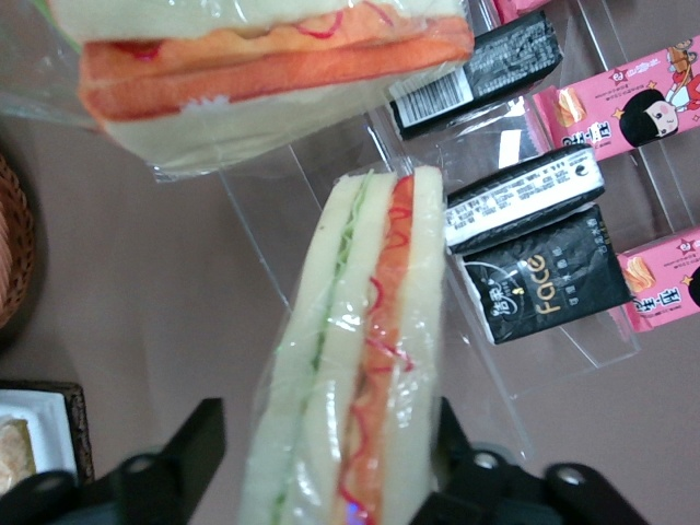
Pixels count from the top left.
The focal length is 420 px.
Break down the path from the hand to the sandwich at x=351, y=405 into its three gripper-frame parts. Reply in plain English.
0.4 in to the right, 0.7 in up and 1.3 in back, relative to the hand.
